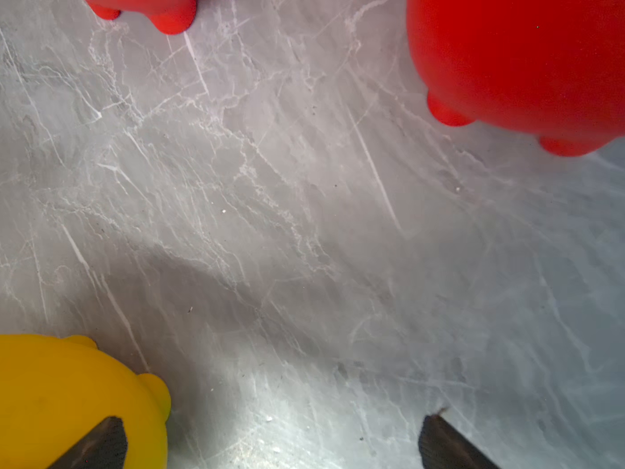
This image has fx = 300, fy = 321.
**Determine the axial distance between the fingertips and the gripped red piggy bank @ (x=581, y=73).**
30 millimetres

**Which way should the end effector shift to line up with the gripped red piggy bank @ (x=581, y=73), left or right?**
right

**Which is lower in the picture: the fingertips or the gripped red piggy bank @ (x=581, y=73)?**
the fingertips

